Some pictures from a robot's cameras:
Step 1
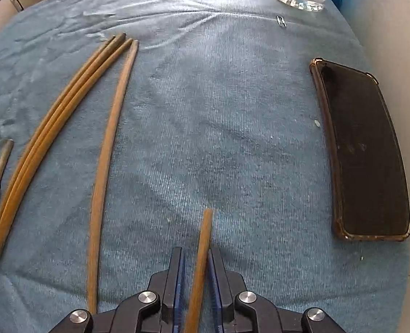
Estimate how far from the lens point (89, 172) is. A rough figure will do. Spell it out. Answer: one hundred forty-four millimetres
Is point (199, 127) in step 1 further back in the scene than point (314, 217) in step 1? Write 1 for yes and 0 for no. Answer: 1
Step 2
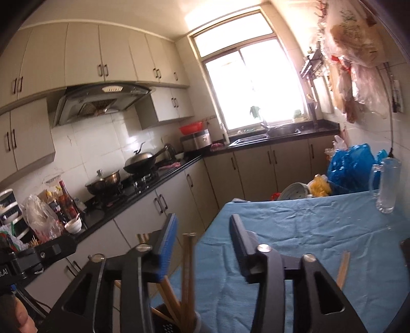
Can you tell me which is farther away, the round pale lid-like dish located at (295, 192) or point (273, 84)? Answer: point (273, 84)
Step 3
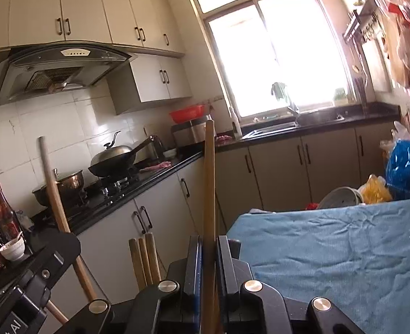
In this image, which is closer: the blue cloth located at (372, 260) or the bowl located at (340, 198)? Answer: the blue cloth
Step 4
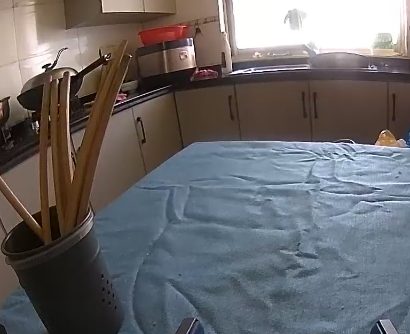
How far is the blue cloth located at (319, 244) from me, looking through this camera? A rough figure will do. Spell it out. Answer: three hundred fourteen millimetres
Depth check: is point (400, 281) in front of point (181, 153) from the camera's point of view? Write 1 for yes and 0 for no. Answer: 1
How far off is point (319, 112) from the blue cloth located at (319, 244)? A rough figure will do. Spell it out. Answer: one thousand two hundred eighty-two millimetres
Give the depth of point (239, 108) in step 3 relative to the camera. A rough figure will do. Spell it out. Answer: two thousand one hundred ten millimetres
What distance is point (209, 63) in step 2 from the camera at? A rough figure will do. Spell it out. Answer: one thousand eight hundred eight millimetres
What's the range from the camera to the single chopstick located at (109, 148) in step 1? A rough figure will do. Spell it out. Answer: one hundred fifty millimetres
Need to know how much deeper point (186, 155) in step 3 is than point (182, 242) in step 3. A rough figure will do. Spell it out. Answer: three hundred sixty-six millimetres
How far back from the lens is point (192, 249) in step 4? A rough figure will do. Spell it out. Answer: three hundred forty-seven millimetres
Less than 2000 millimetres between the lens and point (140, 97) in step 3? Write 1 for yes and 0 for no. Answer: 1
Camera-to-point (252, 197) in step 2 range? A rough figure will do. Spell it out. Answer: one thousand six hundred eight millimetres
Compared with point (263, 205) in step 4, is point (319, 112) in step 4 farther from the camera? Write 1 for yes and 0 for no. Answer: 1
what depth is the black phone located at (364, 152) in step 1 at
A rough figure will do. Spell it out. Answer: one hundred thirty-nine millimetres
